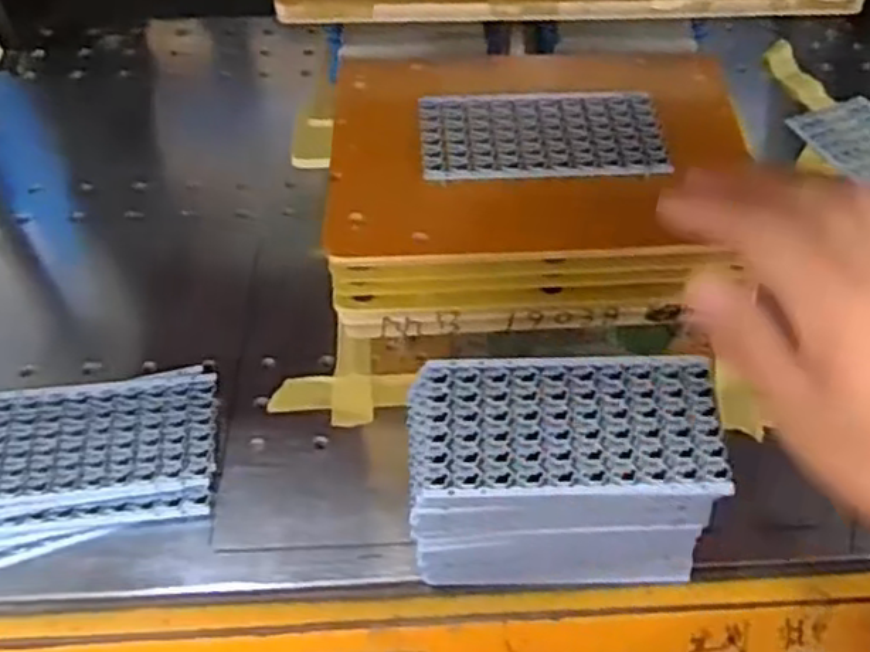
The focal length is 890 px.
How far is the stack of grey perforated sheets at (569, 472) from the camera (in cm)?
37.4
